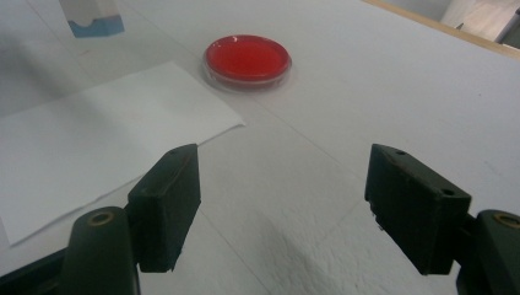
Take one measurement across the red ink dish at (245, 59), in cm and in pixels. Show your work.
Actual size ~ 7.5 cm
Edges: (204, 58), (289, 67)
Size in pixels = sqrt((289 - 204)**2 + (67 - 58)**2) = 85 px
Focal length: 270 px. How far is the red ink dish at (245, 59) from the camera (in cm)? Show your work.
Depth = focal length * actual size / size in pixels = 270 * 7.5 / 85 = 23.8 cm
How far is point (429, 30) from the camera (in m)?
0.347
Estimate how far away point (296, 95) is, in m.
0.229
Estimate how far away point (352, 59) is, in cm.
27.8
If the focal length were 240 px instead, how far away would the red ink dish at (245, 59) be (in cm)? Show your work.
Depth = focal length * actual size / size in pixels = 240 * 7.5 / 85 = 21.2 cm
